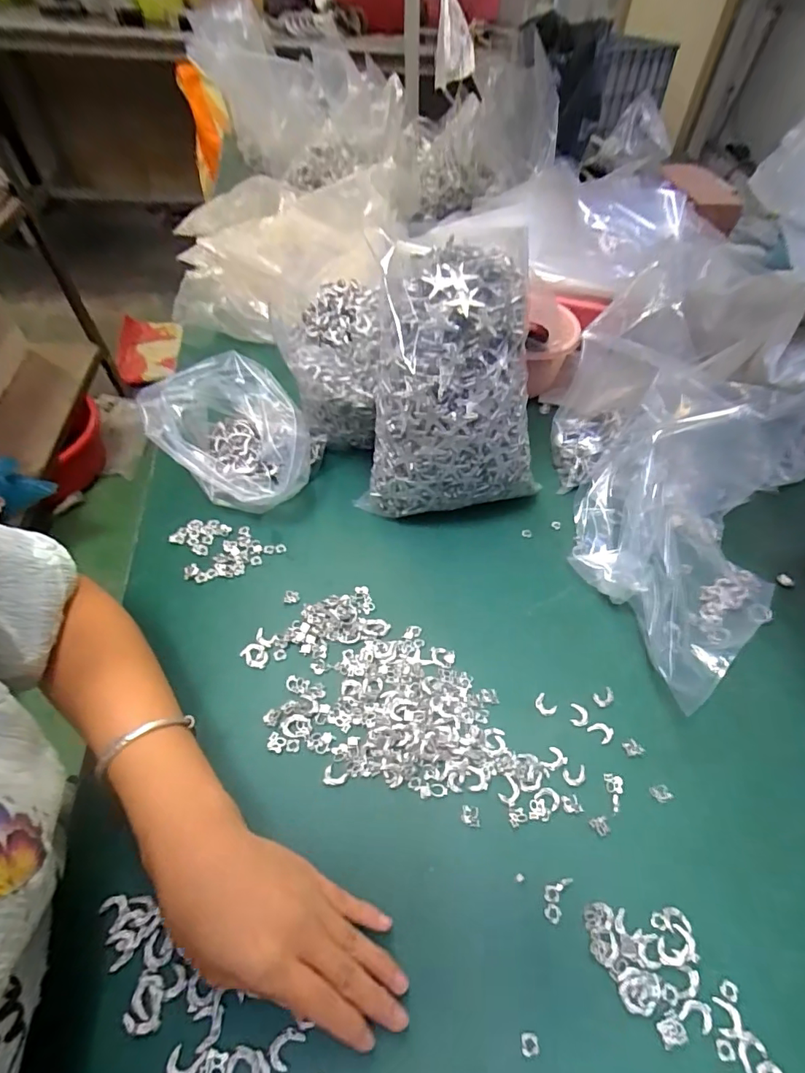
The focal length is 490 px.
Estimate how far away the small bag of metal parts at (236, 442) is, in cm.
49.7
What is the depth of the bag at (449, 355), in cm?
46.7
